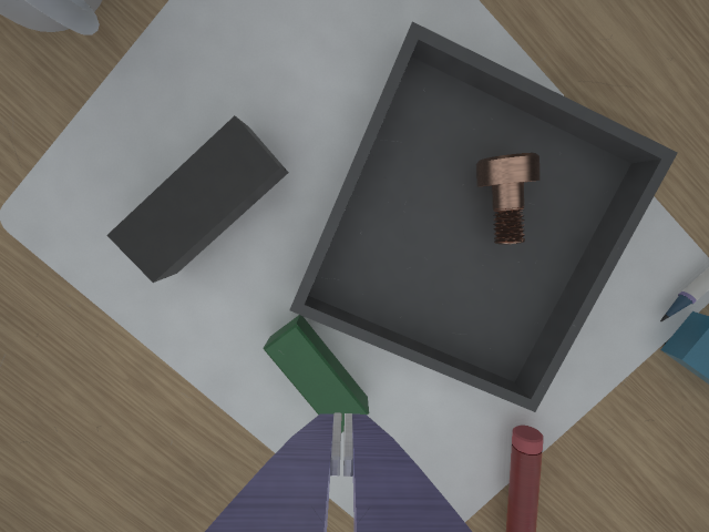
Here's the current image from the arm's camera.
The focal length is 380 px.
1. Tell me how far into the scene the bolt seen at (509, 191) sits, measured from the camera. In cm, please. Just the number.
18.9
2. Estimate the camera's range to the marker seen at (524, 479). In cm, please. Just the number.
22.5
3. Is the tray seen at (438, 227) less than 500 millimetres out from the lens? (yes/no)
yes
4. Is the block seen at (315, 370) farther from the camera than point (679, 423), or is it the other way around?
point (679, 423)
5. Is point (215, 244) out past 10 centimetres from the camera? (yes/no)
yes
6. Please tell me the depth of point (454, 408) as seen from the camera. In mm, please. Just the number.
235
